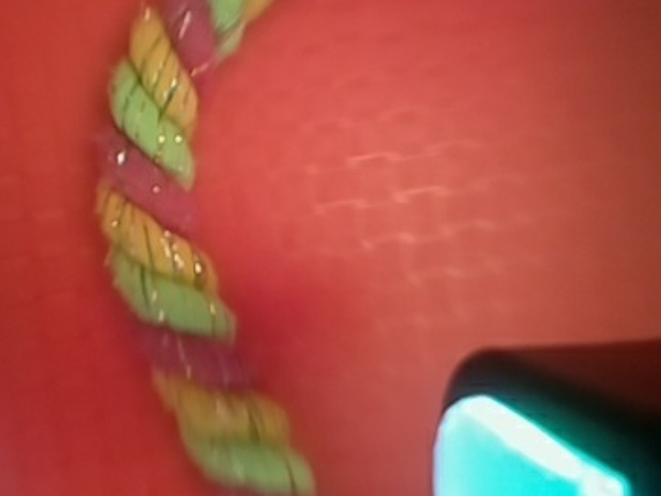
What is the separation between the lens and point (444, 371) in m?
0.131

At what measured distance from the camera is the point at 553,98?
13.4 cm

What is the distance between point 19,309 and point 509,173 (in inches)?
3.97

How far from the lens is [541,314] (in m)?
0.135

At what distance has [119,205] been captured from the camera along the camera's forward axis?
4.17 inches

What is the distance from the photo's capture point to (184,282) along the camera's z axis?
0.108m

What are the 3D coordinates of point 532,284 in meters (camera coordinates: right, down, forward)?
(0.041, 0.007, 0.134)

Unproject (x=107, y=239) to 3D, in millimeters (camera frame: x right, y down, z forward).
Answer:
(-41, -1, 111)

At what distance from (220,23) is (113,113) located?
0.084 feet

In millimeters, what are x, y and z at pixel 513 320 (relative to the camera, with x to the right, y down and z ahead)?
(37, 15, 134)

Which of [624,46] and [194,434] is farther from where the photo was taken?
[624,46]

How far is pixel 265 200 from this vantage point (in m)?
0.121

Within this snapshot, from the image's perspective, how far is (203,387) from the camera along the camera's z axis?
0.108 meters

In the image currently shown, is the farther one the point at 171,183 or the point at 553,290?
the point at 553,290

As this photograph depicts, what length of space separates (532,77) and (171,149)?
76 millimetres

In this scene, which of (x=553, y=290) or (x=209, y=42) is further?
(x=553, y=290)

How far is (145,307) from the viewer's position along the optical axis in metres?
0.105

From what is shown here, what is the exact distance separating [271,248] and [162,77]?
0.127ft

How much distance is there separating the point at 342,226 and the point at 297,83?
0.029 metres

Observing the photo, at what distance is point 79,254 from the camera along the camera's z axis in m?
0.113

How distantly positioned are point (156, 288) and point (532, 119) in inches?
3.27
